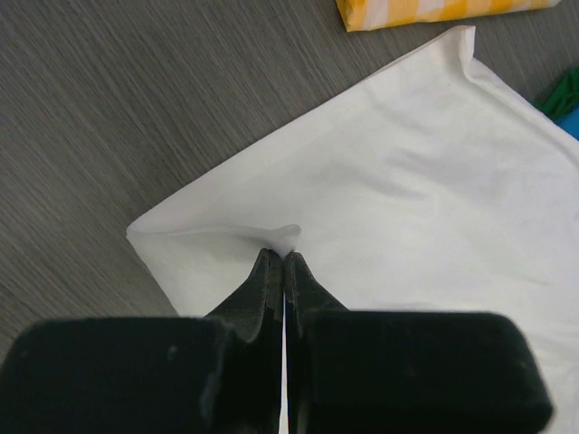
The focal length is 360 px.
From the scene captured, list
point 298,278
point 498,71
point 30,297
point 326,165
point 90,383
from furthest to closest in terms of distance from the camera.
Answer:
point 498,71, point 326,165, point 30,297, point 298,278, point 90,383

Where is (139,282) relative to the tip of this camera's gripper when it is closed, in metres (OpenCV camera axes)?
(-0.099, 0.025, 0.091)

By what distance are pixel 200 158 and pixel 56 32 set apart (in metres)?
0.111

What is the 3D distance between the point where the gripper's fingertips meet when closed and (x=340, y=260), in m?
0.153

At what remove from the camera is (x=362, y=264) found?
0.995 ft

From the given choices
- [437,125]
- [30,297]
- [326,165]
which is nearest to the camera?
[30,297]

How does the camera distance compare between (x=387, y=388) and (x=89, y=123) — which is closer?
(x=387, y=388)

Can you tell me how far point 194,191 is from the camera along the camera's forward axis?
249 mm

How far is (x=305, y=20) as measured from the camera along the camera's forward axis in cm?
26.7

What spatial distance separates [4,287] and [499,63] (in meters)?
0.445

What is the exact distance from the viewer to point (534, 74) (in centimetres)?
36.2

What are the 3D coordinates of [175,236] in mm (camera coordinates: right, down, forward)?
(-79, 12, 245)

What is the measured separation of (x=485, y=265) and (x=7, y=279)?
38.3 centimetres

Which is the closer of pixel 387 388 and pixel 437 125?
pixel 387 388

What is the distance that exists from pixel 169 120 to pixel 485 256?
0.988 feet

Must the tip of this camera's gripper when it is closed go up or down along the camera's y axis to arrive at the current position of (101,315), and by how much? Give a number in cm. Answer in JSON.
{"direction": "down", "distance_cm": 4.6}

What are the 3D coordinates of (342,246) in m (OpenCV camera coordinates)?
(0.043, 0.023, 0.295)

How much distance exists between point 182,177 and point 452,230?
0.814 ft

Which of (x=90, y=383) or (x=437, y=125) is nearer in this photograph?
(x=90, y=383)

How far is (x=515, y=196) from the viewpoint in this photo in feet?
1.009

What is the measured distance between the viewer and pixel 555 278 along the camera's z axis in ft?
1.076

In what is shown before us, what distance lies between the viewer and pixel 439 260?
0.335 meters

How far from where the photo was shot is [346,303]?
301 mm

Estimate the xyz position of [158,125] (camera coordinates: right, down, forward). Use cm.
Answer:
(-8.8, -6.3, 23.6)

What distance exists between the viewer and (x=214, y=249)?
25.5 centimetres

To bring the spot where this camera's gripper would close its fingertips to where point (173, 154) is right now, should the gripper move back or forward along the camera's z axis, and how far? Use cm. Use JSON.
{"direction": "forward", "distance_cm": 9.2}

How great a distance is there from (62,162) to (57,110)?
0.102 ft
